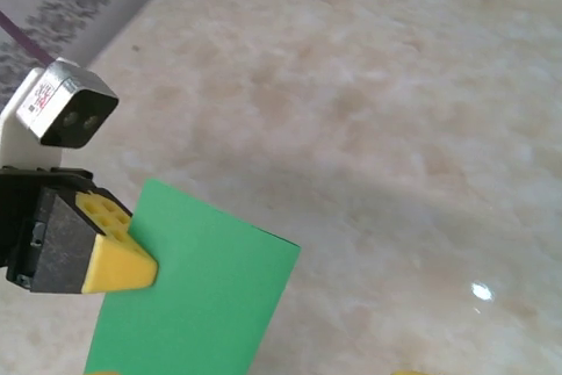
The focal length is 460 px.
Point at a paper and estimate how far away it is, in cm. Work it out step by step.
Location: (181, 338)
Endpoints: (103, 308), (246, 370)
Apparent size = sqrt((246 - 103)^2 + (370 - 308)^2) = 156 px
Actual size: about 8.7 cm
Distance from the camera = focal length * actual size / apparent size = 460 * 8.7 / 156 = 25.7 cm
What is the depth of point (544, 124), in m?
0.39
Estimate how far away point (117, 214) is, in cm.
26.8
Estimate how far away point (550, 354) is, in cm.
30.4
